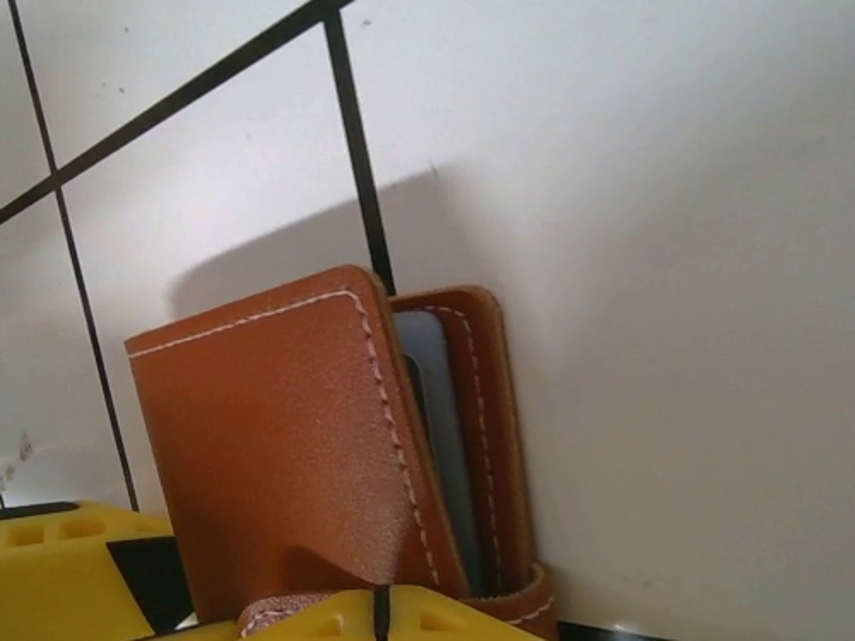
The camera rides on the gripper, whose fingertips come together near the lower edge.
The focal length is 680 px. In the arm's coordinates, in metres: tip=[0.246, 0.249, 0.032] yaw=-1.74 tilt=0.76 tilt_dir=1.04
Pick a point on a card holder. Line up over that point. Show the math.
Card holder: pixel (294, 464)
Spot straight below the gripper: (471, 568)
Offset right in the image ≈ -0.019 m
Offset up in the image ≈ 0.019 m
Image right, in the arm's axes = (cos(yaw), sin(yaw)) = (cos(-1.74), sin(-1.74)) = (-0.168, -0.986)
Image up, in the arm's axes = (-sin(yaw), cos(yaw)) = (0.986, -0.168)
Move = offset right * image right + offset up * image up = -0.019 * (-0.168, -0.986) + 0.019 * (0.986, -0.168) = (0.022, 0.016) m
Target = tip + move = (0.246, 0.249) + (0.022, 0.016) = (0.268, 0.265) m
Distance to move = sqrt(0.022^2 + 0.016^2) = 0.027 m
Lined up to begin with (within 0.02 m)? 0.027 >= 0.02, so no
